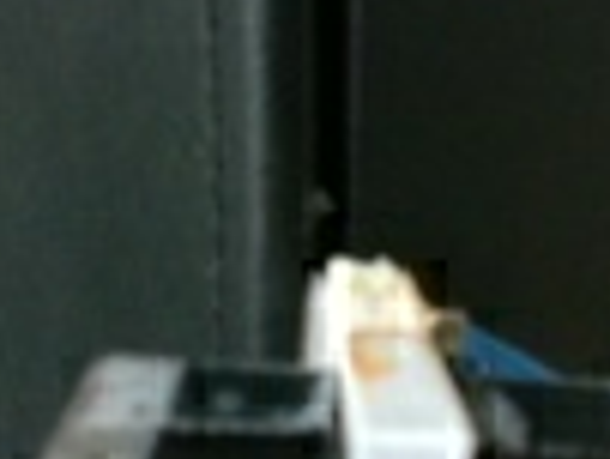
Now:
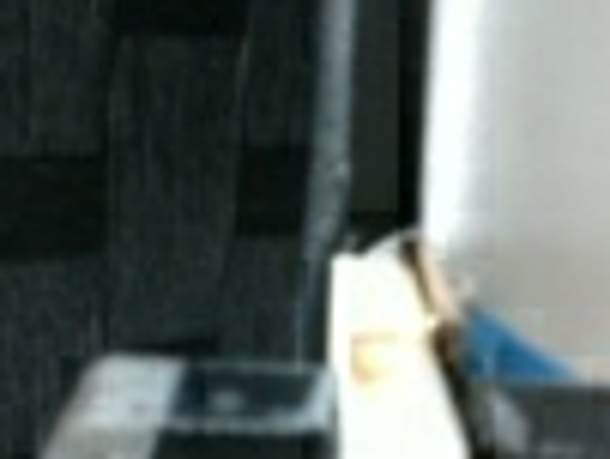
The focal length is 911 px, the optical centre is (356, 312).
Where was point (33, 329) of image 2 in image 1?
out of view
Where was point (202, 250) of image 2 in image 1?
out of view
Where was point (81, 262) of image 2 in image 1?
out of view
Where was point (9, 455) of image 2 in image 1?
out of view
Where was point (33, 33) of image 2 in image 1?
out of view
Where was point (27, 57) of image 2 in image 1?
out of view
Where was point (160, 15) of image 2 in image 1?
out of view
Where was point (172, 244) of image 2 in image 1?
out of view
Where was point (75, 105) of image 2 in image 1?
out of view
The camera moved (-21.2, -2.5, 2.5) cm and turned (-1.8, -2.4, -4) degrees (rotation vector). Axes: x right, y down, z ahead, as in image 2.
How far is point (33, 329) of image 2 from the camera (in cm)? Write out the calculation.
Same point in image 1: out of view, so can't triangulate
Depth by eye ≈ 25.6 cm
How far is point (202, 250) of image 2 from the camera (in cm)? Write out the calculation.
Same point in image 1: out of view, so can't triangulate
Depth by eye ≈ 26.7 cm
